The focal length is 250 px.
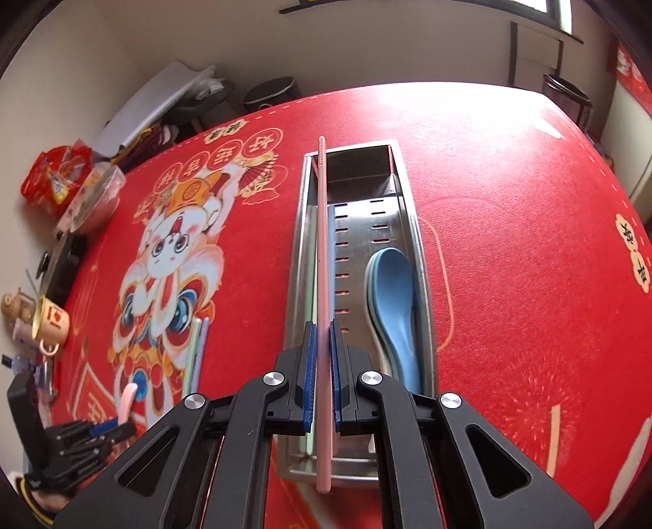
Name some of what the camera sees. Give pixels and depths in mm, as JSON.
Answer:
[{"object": "pink chopstick", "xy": [323, 244], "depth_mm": 143}, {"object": "steel tray", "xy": [416, 245], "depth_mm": 167}]

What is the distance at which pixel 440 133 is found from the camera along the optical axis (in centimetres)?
27.0

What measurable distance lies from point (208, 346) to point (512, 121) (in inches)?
20.06

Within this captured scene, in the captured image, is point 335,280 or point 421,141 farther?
point 421,141

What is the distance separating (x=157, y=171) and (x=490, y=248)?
0.62m

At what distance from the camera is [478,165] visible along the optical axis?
0.23 metres

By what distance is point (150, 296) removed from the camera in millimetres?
274

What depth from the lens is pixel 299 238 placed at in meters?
0.20

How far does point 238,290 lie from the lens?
0.24 m

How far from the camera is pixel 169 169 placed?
429mm

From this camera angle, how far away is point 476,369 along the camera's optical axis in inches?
5.96

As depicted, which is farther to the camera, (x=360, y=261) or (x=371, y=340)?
(x=360, y=261)

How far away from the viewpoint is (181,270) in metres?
0.28

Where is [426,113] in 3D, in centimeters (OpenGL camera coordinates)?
(15.6, 23.2, -29.7)

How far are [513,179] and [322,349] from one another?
0.28 metres

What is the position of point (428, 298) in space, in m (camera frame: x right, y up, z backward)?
(0.067, -0.017, -0.148)

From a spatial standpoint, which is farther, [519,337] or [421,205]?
[421,205]

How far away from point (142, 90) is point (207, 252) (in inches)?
41.52
